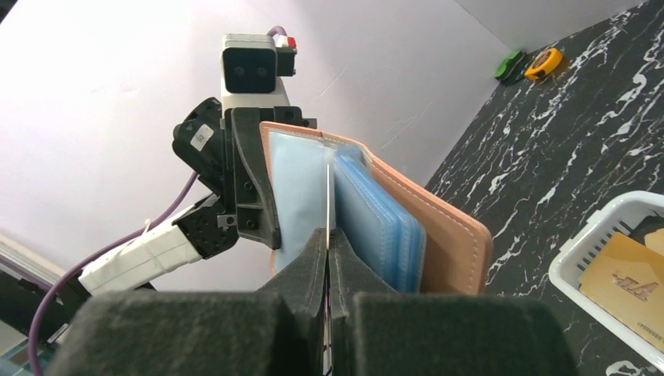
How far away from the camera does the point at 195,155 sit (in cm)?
34.2

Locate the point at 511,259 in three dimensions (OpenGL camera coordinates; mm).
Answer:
(223, -85, -420)

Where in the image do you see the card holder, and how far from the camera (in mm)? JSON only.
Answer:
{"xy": [450, 235], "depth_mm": 117}

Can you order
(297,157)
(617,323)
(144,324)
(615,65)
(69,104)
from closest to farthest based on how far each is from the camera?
(144,324) → (297,157) → (617,323) → (615,65) → (69,104)

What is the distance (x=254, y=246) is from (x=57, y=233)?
430 millimetres

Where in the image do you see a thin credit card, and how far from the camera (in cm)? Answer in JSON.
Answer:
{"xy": [326, 196], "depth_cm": 15.4}

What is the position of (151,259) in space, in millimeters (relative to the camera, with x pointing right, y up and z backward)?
(-217, -82, -404)

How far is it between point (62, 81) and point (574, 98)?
3.181 feet

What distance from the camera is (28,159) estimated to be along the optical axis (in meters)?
0.720

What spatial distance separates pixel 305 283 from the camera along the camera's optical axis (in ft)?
0.278

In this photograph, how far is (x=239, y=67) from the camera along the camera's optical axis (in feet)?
0.877

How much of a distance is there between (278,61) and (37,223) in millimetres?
777

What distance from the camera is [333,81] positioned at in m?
0.775

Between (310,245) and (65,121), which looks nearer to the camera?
(310,245)

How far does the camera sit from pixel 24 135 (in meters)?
0.714

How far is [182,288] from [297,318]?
84.0cm

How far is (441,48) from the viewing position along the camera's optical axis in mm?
794

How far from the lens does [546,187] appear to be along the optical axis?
447 millimetres
